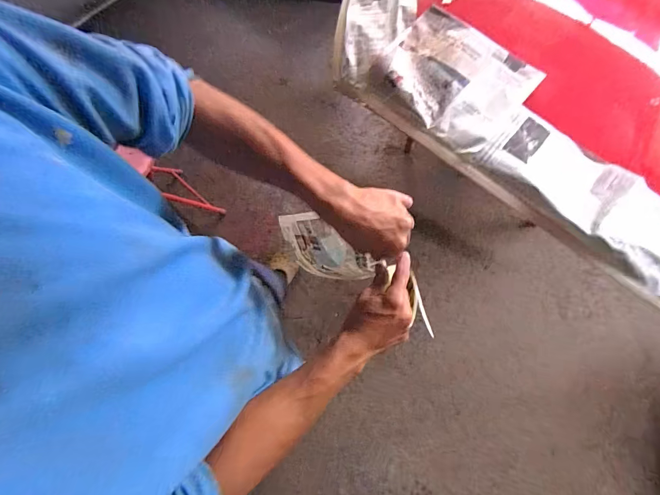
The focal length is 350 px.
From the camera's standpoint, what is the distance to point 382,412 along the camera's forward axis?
4.266 feet

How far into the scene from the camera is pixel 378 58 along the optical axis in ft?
2.750

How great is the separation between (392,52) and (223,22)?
5.074 feet

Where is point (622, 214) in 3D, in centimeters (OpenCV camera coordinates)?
(59.2, -6.6, 71.7)

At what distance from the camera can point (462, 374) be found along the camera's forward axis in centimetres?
131.1

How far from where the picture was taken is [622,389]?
1.340m

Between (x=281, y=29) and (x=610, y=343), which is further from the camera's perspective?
(x=281, y=29)

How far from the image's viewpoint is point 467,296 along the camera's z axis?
1.413 metres

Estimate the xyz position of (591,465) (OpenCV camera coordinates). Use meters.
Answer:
(0.909, 0.759, 1.233)

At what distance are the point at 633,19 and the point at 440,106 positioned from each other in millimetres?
1841

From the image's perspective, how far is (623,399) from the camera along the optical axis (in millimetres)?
1328

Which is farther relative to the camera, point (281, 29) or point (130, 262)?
point (281, 29)

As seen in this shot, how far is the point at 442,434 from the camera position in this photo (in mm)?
1247

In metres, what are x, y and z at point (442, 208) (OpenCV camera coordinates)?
(0.530, -0.181, 1.666)

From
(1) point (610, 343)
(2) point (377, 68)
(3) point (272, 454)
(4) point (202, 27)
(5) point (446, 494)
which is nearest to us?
(3) point (272, 454)

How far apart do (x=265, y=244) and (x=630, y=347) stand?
1.492 meters

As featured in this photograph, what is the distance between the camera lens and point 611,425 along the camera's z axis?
50.48 inches

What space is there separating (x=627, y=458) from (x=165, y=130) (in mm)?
1714

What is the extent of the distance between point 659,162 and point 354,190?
7.854 feet

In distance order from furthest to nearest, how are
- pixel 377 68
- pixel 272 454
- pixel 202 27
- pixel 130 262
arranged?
pixel 202 27
pixel 377 68
pixel 272 454
pixel 130 262

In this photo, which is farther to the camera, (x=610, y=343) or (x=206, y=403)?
(x=610, y=343)

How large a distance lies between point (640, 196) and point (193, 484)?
2.988 feet

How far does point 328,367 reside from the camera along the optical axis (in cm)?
38.5
